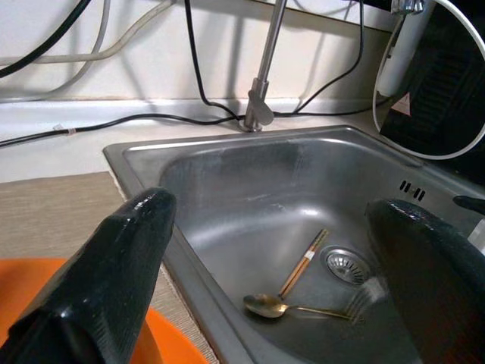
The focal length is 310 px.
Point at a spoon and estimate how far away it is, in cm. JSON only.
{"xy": [268, 306], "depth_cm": 46.1}
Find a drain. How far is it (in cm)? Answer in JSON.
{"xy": [345, 265], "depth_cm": 60.3}
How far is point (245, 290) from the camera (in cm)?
49.9
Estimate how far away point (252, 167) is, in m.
0.558
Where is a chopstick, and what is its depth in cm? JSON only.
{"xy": [301, 265], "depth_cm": 57.1}
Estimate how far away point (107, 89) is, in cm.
45.5
